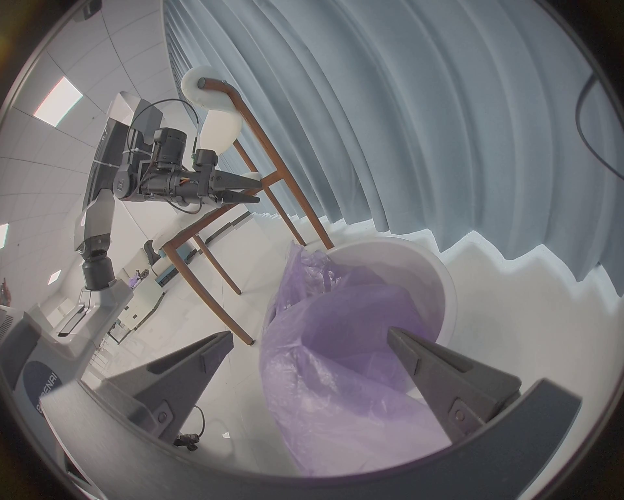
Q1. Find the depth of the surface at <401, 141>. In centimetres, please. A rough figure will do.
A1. About 38 centimetres.

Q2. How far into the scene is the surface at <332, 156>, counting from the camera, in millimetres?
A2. About 590 millimetres.

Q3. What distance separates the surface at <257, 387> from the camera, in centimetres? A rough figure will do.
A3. About 37 centimetres.

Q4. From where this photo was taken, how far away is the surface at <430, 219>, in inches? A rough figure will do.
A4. About 18 inches.

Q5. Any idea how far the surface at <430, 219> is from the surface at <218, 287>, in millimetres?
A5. About 1231 millimetres.

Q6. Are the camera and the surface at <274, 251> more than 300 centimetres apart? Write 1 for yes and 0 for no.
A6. 0

